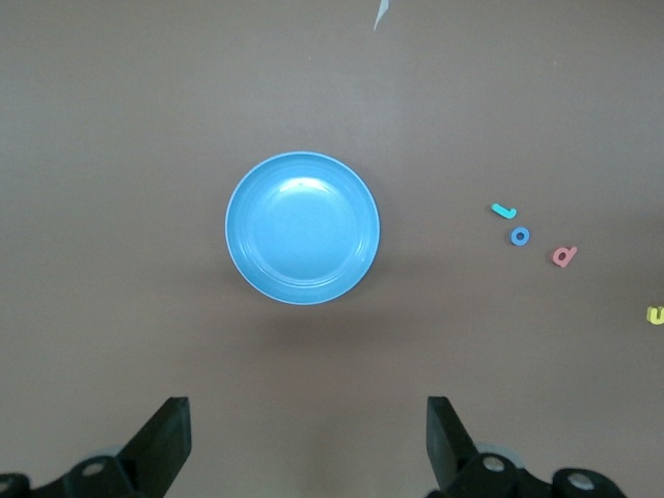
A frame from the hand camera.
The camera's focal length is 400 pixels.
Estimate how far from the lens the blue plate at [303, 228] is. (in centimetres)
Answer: roughly 53.4 cm
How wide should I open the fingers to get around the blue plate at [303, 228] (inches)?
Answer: roughly 7.9 in
